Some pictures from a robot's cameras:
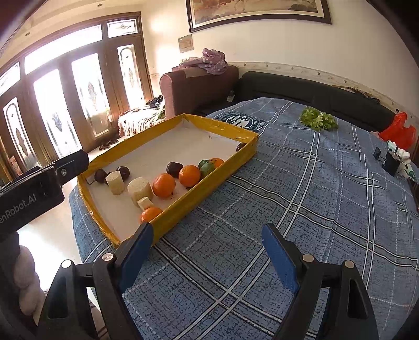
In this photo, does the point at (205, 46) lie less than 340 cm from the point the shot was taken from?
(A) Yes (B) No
(A)
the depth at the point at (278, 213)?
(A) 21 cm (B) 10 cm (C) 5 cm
(A)
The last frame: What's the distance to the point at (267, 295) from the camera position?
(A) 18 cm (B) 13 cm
(B)
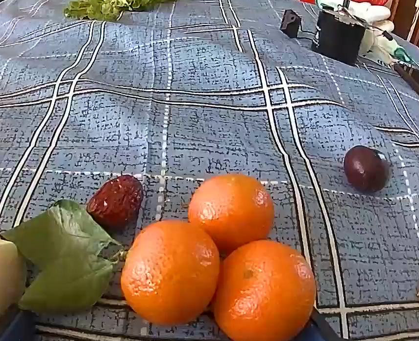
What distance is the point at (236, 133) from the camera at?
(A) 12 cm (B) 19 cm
(B)
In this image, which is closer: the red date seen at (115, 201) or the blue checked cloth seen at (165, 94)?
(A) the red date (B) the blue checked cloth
(A)
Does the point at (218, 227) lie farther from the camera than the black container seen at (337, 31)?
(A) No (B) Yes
(A)
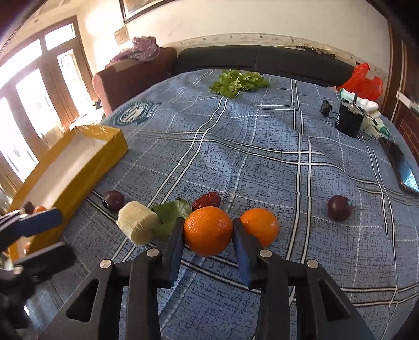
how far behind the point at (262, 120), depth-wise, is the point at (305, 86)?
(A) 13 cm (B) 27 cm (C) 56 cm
(A)
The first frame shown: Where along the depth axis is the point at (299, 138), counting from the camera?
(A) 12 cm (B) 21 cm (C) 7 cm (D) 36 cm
(D)
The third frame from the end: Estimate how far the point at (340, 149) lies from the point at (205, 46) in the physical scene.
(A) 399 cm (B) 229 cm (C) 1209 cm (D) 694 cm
(B)
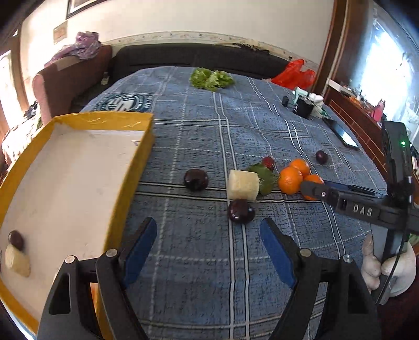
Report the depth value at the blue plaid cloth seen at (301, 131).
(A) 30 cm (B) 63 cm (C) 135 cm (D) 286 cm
(A)
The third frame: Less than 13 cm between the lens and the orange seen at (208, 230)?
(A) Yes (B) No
(A)
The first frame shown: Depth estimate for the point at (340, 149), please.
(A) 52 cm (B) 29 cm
(B)
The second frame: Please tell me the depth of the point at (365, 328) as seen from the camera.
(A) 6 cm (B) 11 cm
(B)
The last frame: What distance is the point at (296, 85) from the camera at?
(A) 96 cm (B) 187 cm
(A)
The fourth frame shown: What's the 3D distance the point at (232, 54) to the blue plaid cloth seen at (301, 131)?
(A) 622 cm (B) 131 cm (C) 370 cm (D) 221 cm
(B)
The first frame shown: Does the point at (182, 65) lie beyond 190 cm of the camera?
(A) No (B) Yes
(A)
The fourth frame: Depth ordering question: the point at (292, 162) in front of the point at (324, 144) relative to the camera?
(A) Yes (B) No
(A)
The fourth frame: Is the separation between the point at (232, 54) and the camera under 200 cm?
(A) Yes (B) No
(A)
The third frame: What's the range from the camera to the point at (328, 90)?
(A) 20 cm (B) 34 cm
(B)
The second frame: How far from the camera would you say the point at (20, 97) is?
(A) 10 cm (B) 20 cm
(B)
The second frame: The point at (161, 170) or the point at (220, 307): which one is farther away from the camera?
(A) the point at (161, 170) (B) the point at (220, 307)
(A)
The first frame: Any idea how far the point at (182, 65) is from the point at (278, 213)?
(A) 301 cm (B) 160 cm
(B)
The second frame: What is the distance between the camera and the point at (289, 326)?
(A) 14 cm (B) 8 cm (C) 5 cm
(B)
